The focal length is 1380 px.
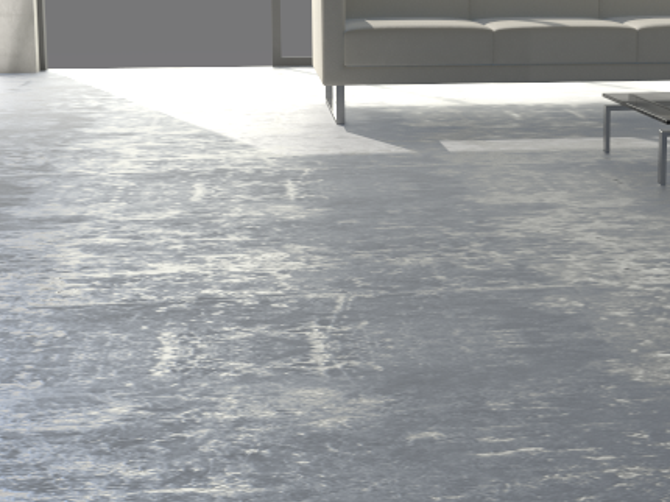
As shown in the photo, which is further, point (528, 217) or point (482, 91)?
point (482, 91)

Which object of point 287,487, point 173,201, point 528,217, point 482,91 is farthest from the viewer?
point 482,91

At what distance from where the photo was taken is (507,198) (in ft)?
12.2

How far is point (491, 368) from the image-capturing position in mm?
2259

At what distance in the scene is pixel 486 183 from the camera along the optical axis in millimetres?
3967

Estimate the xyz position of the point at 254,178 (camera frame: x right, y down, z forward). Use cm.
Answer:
(-23, -21, 410)

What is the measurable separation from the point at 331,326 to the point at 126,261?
714 mm

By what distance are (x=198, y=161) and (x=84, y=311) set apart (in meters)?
1.81

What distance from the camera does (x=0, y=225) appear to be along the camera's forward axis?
3.48 m

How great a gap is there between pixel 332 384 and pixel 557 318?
1.78 feet

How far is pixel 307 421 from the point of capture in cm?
204

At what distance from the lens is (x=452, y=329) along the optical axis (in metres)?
2.49

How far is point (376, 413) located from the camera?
2061mm

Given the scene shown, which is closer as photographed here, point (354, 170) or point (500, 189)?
point (500, 189)

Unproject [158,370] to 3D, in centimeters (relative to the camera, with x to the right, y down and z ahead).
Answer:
(-28, 19, 230)

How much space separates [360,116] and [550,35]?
0.84 metres

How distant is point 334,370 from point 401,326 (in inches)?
10.9

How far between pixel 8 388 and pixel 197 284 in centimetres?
69

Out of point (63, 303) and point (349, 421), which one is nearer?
point (349, 421)

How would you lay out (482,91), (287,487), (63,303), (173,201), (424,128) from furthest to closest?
(482,91)
(424,128)
(173,201)
(63,303)
(287,487)

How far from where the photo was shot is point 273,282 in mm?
2854

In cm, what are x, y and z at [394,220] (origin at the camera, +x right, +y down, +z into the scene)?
(15, -8, 346)

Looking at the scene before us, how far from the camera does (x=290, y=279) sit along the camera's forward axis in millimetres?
2877
